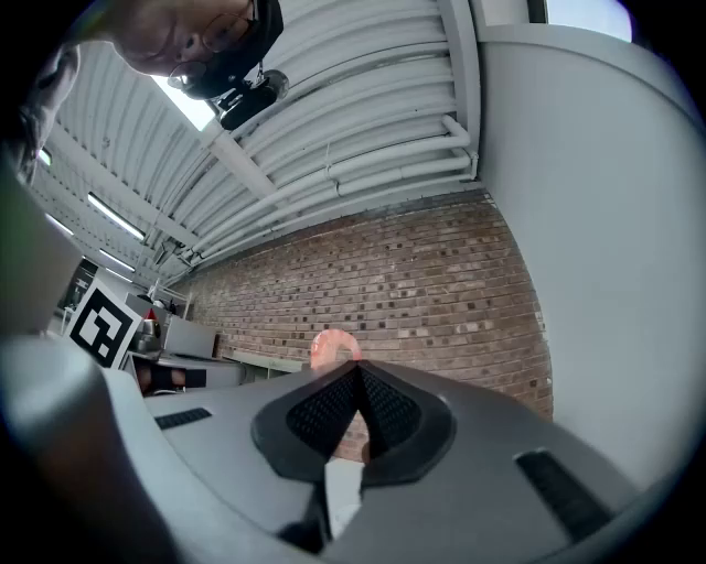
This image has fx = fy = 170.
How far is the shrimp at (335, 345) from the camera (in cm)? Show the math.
Physical span ≈ 3.6 cm
Endpoints: (311, 351), (357, 341)
Span in pixels = √((357 - 311)² + (351 - 341)²) = 47 px
Distance = focal length × physical span / span in pixels = 170 × 3.6 / 47 = 13.0 cm
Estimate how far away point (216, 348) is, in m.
1.333
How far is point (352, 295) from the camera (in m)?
1.076
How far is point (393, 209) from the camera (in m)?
1.267
